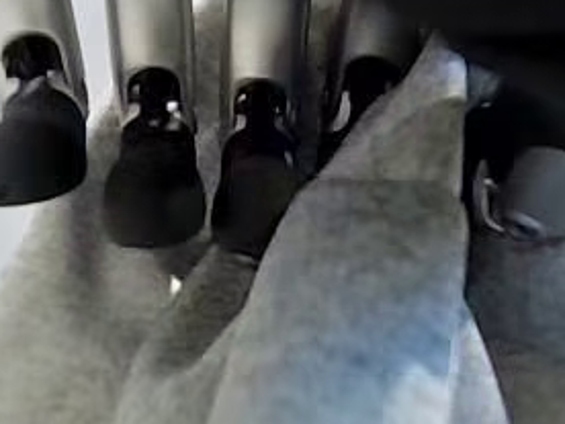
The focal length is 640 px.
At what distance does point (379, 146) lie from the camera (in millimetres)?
90

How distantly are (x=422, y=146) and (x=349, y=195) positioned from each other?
13 mm

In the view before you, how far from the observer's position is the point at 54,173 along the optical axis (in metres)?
0.106

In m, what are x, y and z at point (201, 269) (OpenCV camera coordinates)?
(-0.013, 0.009, 0.102)

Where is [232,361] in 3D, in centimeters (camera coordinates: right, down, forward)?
(-0.6, 1.7, 7.4)

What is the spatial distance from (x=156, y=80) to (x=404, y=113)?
1.90 inches

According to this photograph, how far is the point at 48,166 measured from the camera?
0.344 ft

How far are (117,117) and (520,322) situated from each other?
81 millimetres

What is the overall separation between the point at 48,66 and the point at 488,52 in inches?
2.95

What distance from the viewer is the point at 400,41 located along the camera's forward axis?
0.355 ft

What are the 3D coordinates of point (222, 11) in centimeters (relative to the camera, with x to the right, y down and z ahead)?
(-1.3, -4.2, 13.1)

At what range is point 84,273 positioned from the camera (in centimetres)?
10.2

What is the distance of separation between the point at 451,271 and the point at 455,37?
0.028m

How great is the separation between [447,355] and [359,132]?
3.3 centimetres

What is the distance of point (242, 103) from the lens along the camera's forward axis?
11.5cm

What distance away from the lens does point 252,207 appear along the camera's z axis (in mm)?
100

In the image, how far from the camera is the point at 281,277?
7.8cm

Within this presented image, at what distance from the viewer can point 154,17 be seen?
11.1cm
